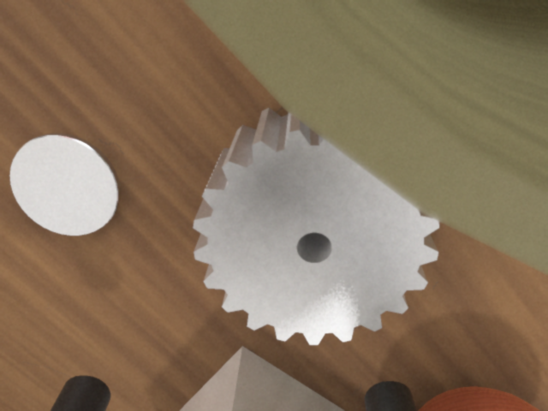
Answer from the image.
Looking through the camera, the gear at 294,208 is about 9cm away.
From the gear at 294,208 to the spot at 171,358 it is 7cm.
Of the pair the spot at 424,316 and the spot at 155,83, the one farther out is the spot at 424,316.
The coin at 65,184 sits 11cm from the camera.
Looking through the camera, the spot at 73,18 is about 10cm away.
